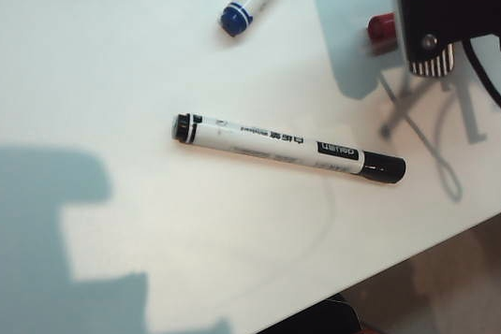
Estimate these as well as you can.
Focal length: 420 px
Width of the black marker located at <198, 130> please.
15 mm

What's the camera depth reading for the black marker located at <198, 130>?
224 mm

